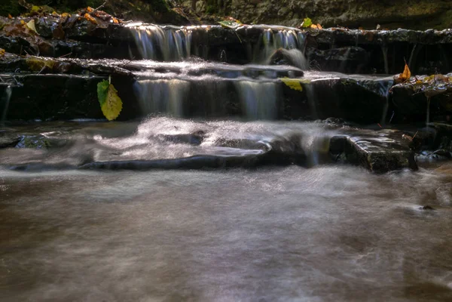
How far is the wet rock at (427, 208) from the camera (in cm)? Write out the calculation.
Edge pixels: (418, 208), (434, 208)
Actual span ≈ 10.0 cm
Span in pixels = 434 − 418 = 16 px
Focal length ≈ 360 px
Depth = focal length × actual span ÷ span in pixels = 360 × 10.0 ÷ 16 = 225.0 cm
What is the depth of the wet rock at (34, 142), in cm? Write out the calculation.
Edge pixels: (14, 145), (50, 145)
Actual span ≈ 34.9 cm
Span in pixels = 50 − 14 = 36 px
Depth = focal length × actual span ÷ span in pixels = 360 × 34.9 ÷ 36 = 349.0 cm
